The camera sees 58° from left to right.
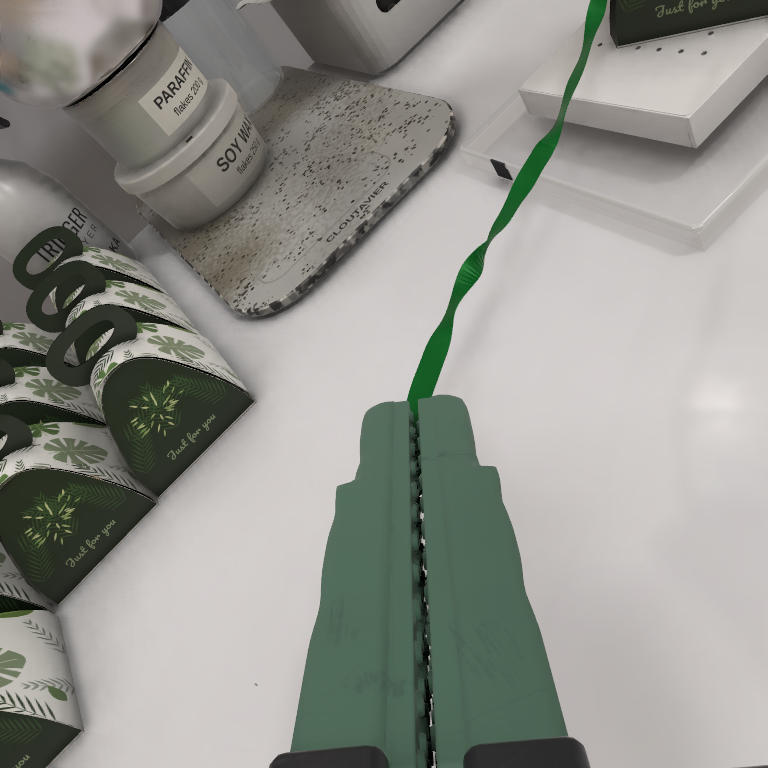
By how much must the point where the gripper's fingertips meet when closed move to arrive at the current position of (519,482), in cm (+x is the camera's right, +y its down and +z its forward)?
(3.8, 2.2, 6.8)

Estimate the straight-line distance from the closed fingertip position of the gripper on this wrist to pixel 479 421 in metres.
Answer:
0.097

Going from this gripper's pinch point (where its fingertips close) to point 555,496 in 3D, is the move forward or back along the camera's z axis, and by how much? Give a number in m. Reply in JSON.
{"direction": "forward", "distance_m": 0.058}

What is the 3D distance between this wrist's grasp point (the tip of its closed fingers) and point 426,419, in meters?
0.016

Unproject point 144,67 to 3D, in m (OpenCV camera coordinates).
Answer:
(-0.140, -0.185, 0.404)

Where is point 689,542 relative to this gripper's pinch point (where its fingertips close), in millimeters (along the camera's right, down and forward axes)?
(78, 34, 28)

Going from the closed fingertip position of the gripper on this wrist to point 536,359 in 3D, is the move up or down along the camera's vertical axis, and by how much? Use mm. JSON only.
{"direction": "up", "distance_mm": 21}

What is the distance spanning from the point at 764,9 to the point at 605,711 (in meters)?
0.257

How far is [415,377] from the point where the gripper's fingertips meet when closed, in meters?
0.016

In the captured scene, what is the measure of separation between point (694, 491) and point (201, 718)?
0.187m

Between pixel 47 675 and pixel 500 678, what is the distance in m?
0.270

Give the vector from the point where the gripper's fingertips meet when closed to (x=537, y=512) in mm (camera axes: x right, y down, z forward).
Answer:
(42, 31, 58)

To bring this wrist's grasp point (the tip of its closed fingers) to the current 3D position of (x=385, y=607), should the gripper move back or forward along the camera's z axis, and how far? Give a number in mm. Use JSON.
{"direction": "back", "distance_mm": 72}

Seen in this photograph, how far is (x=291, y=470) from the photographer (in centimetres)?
29.9

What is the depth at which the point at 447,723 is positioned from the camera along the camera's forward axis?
0.077 m

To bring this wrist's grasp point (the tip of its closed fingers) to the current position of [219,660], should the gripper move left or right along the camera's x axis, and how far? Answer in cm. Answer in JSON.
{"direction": "left", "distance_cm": 7.0}

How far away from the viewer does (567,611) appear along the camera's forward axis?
203 millimetres

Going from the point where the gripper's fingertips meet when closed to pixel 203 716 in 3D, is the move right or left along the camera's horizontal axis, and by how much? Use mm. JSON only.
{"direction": "left", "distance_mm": 74}

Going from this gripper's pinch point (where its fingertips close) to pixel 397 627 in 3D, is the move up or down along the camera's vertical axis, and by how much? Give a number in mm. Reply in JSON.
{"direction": "down", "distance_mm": 21}

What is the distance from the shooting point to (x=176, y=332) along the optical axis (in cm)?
35.9
